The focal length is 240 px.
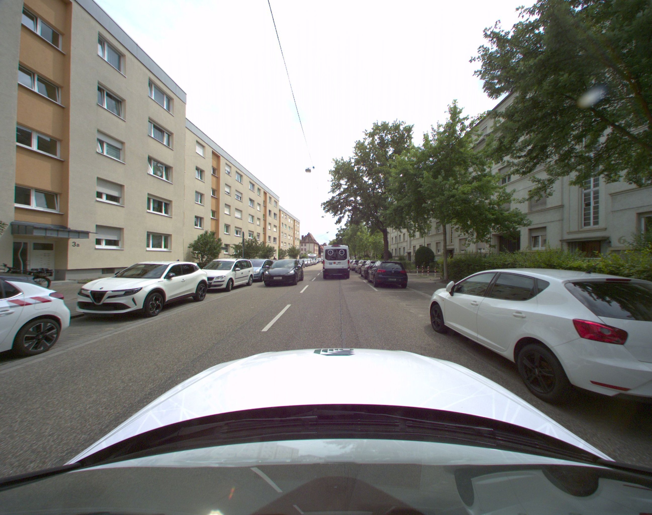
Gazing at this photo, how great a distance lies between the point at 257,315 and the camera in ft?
22.3

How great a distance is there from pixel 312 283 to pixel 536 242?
18.1 metres

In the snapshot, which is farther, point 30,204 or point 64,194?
point 64,194

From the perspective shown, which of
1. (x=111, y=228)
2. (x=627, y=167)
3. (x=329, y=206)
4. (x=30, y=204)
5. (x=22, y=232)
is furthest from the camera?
(x=329, y=206)

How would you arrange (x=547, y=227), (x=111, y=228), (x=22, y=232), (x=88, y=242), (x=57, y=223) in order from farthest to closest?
1. (x=547, y=227)
2. (x=111, y=228)
3. (x=88, y=242)
4. (x=57, y=223)
5. (x=22, y=232)

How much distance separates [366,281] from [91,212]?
1671 centimetres

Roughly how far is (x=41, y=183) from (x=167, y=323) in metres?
12.4

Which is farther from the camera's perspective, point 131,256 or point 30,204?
point 131,256

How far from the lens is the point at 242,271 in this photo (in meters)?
13.6

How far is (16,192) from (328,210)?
24.9m

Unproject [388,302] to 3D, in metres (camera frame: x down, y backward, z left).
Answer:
(1.61, -8.65, -2.04)

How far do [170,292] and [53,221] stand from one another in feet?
34.7

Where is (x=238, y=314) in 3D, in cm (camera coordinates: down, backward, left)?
(166, -696, 263)

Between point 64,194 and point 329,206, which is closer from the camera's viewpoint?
point 64,194

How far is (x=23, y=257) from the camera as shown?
38.1ft

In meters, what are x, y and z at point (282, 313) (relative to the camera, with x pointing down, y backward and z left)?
(1.62, -6.91, 1.38)

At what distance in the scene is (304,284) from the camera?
48.8 ft

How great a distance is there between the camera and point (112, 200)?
15.7 meters

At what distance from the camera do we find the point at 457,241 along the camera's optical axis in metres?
30.6

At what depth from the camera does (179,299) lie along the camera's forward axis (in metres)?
8.25

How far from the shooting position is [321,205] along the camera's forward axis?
1252 inches

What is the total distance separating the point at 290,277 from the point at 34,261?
12487mm

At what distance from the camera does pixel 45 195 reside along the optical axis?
1297 cm
